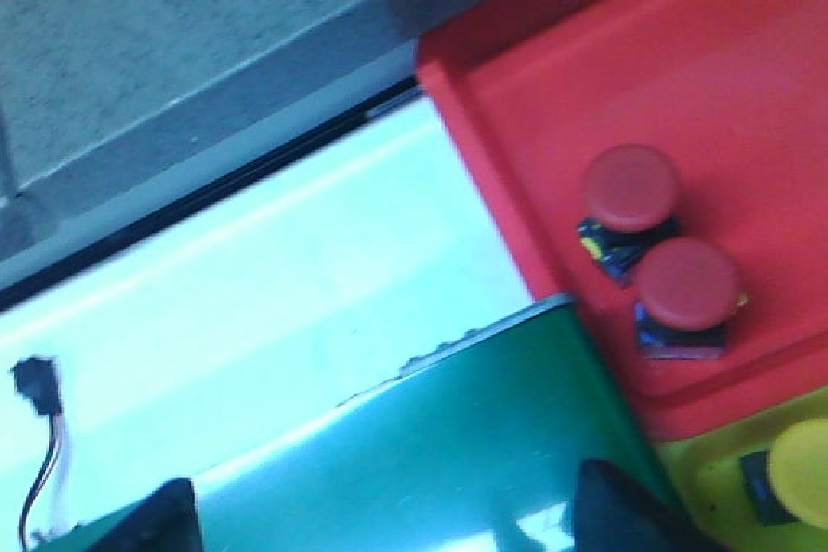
From the fingertips, the distance to the yellow button seen at (808,454) comes to 188 mm.
In gripper coordinates, the offset from the fingertips to the red tray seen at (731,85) is 176 mm right, 60 mm up and 278 mm forward.
The fingertips would draw even with the red button seen at (632,181) after a forward move of 186 mm.
